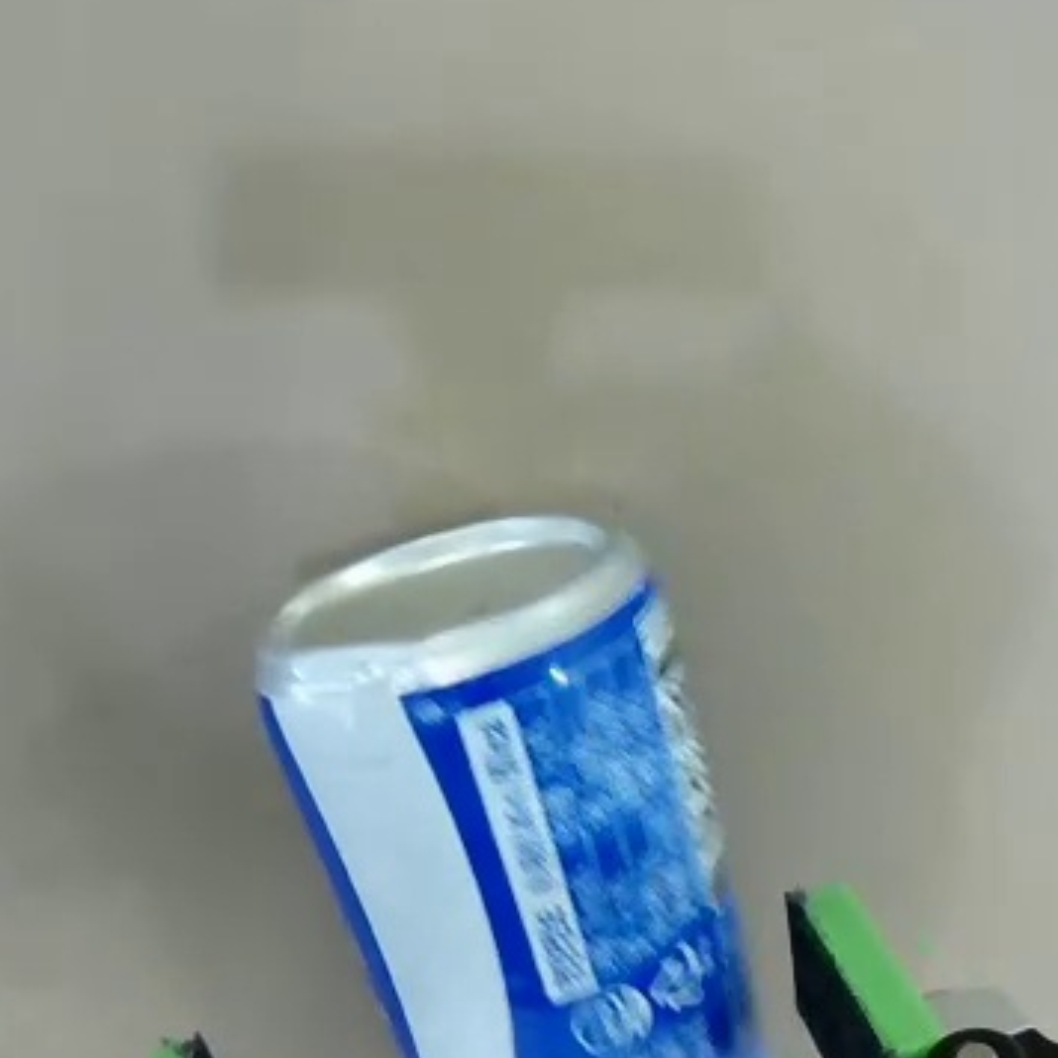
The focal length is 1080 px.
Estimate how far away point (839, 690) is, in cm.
16.2
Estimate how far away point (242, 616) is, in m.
0.150
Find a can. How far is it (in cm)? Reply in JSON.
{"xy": [479, 717], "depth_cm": 11.6}
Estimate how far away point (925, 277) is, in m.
0.143
